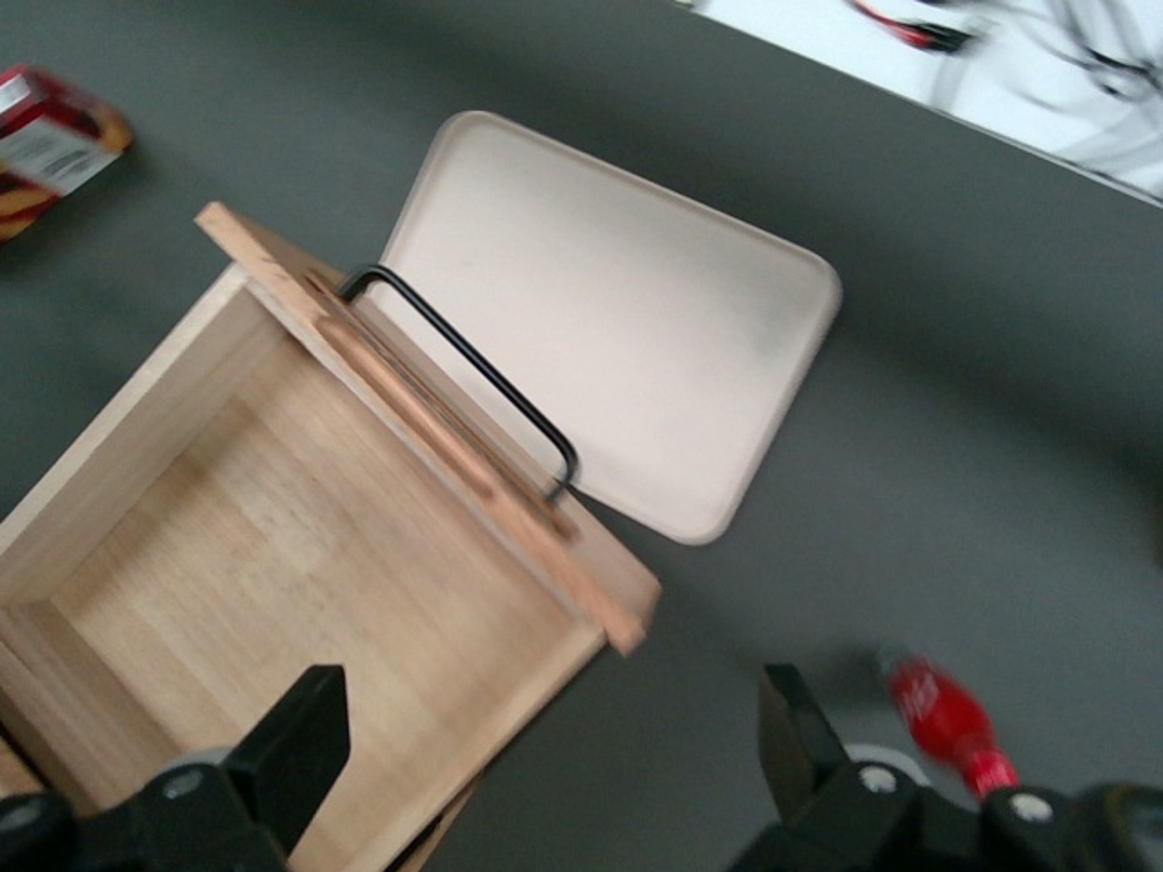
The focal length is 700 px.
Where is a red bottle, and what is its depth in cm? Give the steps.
Position in the image: (951, 727)
Endpoints: (920, 748), (970, 697)
Size in the image = sqrt((970 - 920)^2 + (748 - 697)^2) = 71 px
Actual size: about 4.9 cm
Distance from the camera = focal length * actual size / size in the image = 700 * 4.9 / 71 = 48.3 cm
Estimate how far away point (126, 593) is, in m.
0.42
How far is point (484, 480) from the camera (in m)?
0.27
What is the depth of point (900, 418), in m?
0.59
